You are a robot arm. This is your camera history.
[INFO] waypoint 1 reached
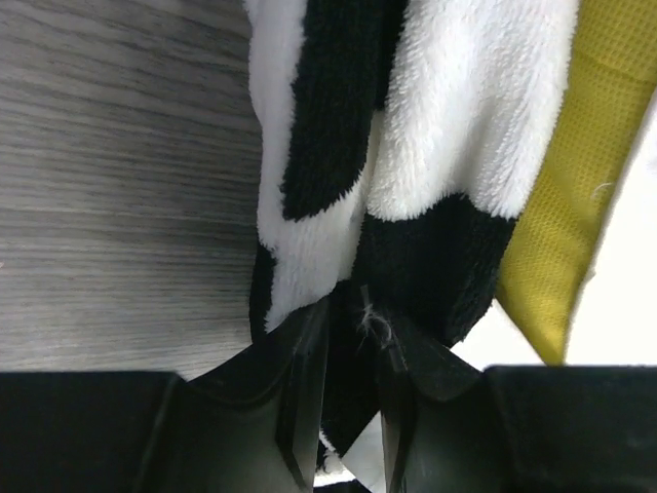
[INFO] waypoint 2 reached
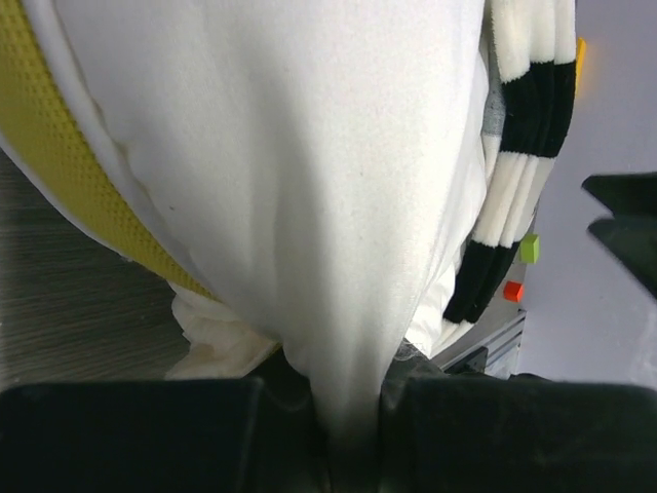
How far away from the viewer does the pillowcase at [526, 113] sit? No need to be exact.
28 centimetres
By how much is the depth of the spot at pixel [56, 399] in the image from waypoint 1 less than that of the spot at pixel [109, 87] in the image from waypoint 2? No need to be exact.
5 centimetres
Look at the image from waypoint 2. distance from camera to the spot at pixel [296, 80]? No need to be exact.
8 centimetres
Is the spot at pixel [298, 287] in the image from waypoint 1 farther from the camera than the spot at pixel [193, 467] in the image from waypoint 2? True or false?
True
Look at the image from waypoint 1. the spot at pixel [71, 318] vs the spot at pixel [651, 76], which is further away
The spot at pixel [71, 318]
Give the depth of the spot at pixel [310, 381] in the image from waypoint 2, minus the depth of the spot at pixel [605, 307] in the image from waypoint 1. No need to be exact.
-5 centimetres
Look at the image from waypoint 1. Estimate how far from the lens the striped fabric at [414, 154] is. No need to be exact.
10 centimetres
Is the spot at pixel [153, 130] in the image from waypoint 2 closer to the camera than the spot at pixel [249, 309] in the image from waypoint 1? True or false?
True
